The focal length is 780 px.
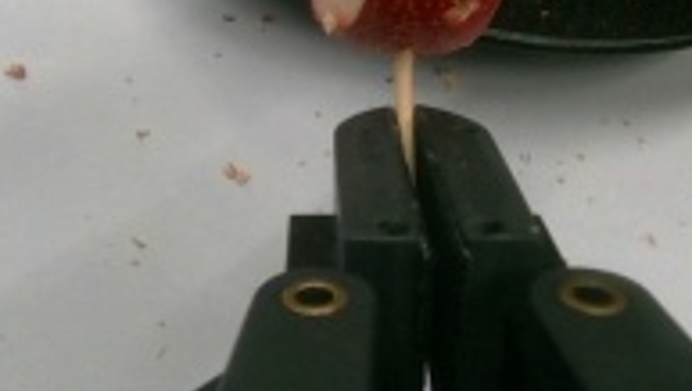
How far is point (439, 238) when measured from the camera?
0.084 m

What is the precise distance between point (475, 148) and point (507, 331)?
2.3 centimetres

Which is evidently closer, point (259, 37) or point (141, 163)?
point (141, 163)

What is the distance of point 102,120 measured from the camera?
6.41 inches

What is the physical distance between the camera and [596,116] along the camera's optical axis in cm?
18.6

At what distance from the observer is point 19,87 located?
0.539 feet

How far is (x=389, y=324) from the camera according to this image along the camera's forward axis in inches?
3.09

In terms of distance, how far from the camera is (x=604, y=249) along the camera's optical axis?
165 millimetres

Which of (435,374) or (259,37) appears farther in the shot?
(259,37)

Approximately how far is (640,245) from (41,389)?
4.74 inches

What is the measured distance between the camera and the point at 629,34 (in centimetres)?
17.1

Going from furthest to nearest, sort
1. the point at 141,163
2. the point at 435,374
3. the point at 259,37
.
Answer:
the point at 259,37 → the point at 141,163 → the point at 435,374

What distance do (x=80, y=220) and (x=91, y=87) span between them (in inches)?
1.33

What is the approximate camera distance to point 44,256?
5.68 inches

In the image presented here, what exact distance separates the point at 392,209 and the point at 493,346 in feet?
0.055

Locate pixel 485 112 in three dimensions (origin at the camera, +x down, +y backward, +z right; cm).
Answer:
(-1.9, -18.1, 3.2)

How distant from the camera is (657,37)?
0.562 feet

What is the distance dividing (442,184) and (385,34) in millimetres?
18

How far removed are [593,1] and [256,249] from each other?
0.329 ft

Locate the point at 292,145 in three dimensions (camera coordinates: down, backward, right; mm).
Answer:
(-11, -167, -12)

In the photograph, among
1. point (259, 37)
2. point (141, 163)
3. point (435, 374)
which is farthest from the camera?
point (259, 37)

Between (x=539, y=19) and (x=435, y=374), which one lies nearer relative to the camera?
(x=435, y=374)

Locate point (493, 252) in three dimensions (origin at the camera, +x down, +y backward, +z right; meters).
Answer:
(0.005, -0.076, 0.014)
